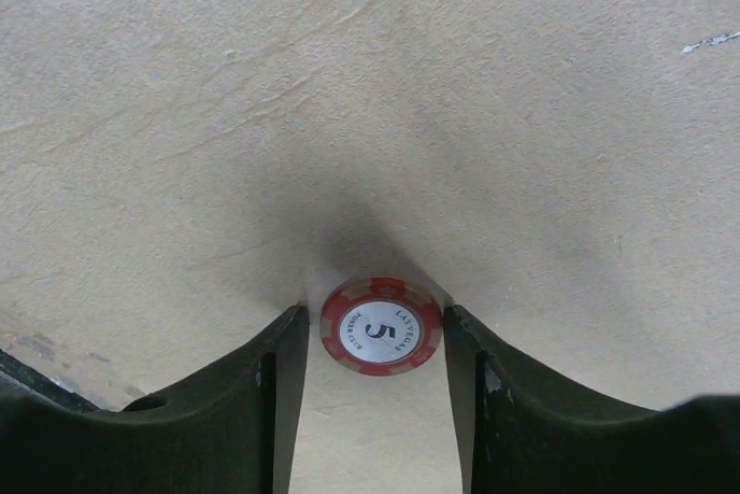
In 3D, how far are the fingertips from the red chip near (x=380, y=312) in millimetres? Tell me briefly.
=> The distance separating the red chip near (x=380, y=312) from the fingertips is 6 millimeters.
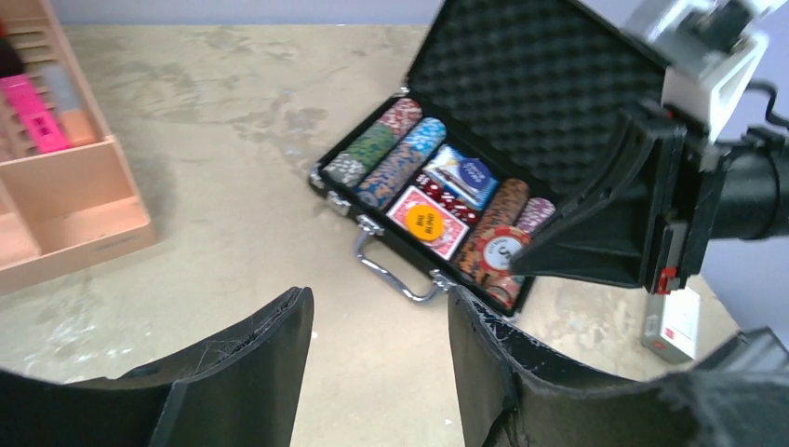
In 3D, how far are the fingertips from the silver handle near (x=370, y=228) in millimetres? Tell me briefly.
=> The distance separating the silver handle near (x=370, y=228) from the fingertips is 308 millimeters.
